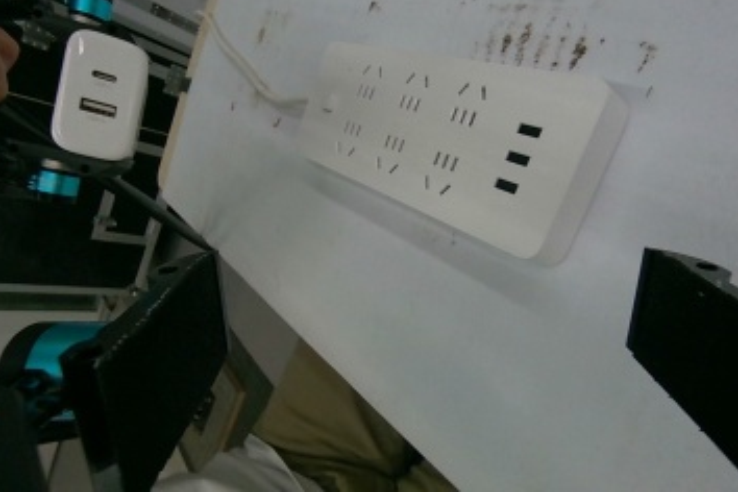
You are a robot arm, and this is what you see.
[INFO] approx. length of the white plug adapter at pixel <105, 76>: 45 millimeters
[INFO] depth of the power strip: 234 millimeters
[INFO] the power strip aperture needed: 84 millimeters
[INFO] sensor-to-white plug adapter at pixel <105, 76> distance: 173 millimeters
